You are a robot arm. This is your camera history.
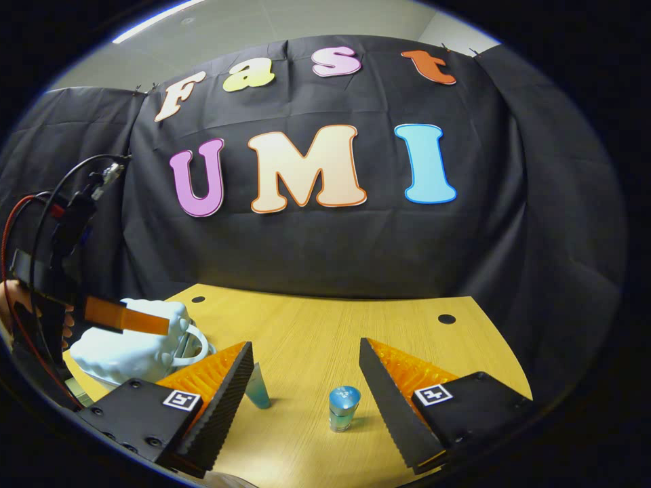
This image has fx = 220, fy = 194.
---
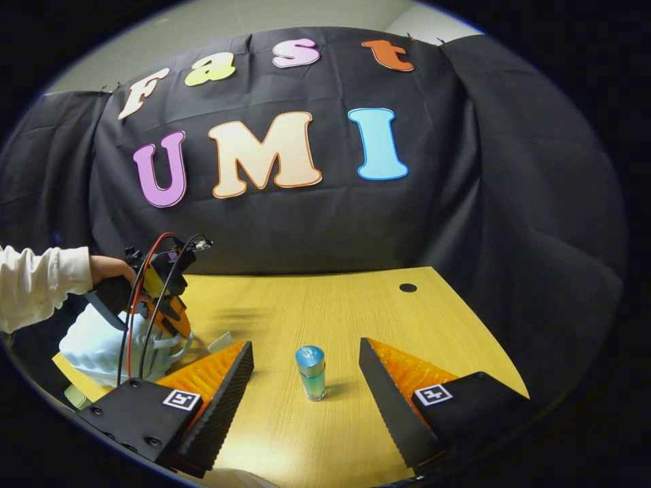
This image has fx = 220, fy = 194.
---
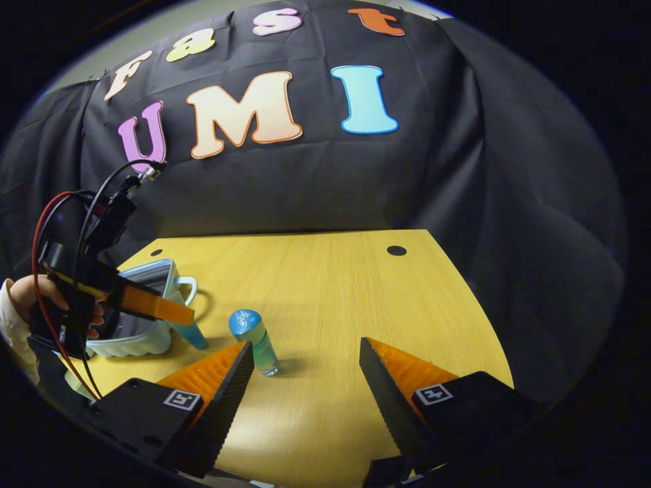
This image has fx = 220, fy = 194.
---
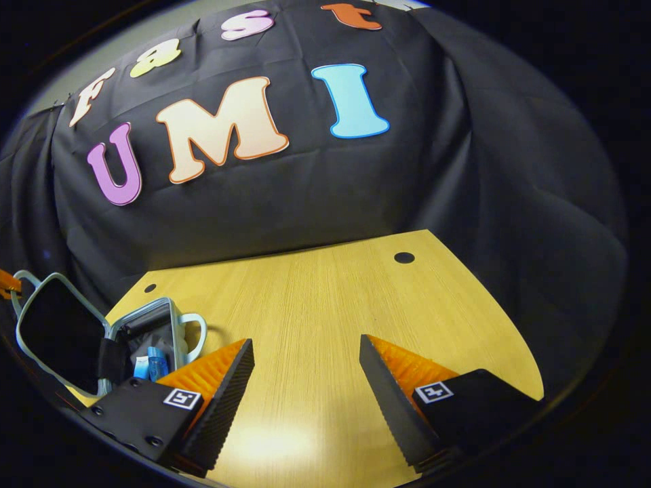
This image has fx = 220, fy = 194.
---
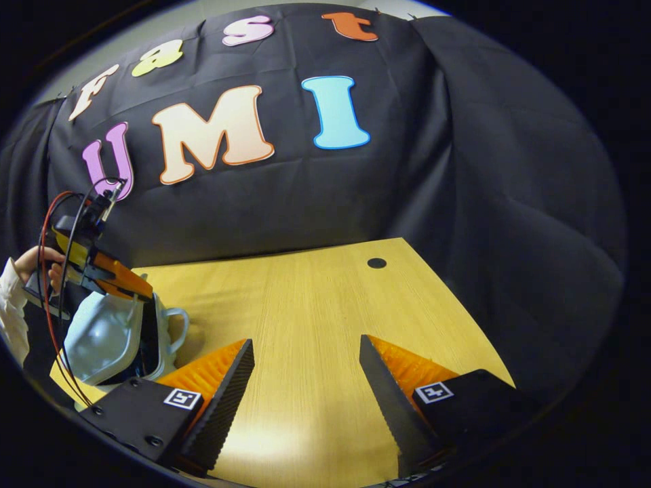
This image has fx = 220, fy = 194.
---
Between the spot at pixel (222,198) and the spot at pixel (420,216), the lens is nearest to the spot at pixel (222,198).
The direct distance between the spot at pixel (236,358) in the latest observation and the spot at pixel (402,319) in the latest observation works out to 0.380 meters.
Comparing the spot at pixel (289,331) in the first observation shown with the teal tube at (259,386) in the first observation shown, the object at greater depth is the spot at pixel (289,331) in the first observation shown.
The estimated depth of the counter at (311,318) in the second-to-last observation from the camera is 0.420 meters.
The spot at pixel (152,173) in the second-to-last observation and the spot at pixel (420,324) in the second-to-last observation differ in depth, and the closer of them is the spot at pixel (420,324) in the second-to-last observation.
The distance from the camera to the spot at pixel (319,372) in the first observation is 0.376 meters.
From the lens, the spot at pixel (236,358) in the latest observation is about 0.109 meters away.
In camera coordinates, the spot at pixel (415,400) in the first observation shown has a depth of 0.065 meters.
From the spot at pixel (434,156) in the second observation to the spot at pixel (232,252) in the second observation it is 0.820 meters.
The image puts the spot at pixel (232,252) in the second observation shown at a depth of 0.716 meters.
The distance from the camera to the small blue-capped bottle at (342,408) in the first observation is 0.179 meters.
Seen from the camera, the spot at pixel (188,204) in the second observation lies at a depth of 0.648 meters.
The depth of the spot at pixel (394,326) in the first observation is 0.530 meters.
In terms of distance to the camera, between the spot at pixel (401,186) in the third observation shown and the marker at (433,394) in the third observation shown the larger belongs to the spot at pixel (401,186) in the third observation shown.
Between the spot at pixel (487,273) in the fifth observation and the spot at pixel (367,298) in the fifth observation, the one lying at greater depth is the spot at pixel (487,273) in the fifth observation.
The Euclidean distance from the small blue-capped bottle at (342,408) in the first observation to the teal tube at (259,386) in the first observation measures 0.142 meters.
